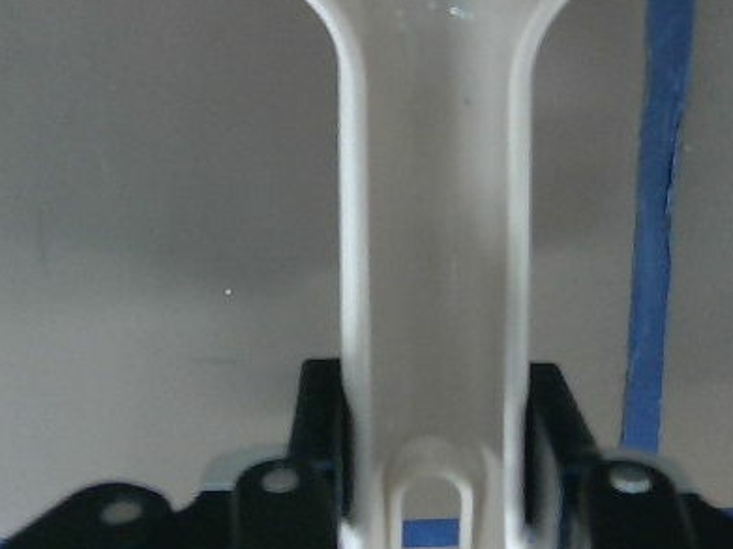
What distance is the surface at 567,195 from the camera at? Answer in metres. 0.210 m.
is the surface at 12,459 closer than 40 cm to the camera Yes.
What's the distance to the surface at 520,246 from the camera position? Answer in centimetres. 13.8 cm.
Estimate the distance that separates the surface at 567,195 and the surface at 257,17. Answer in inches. 3.3 in.
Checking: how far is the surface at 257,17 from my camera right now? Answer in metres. 0.195 m.
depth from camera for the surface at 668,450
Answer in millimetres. 228 mm.
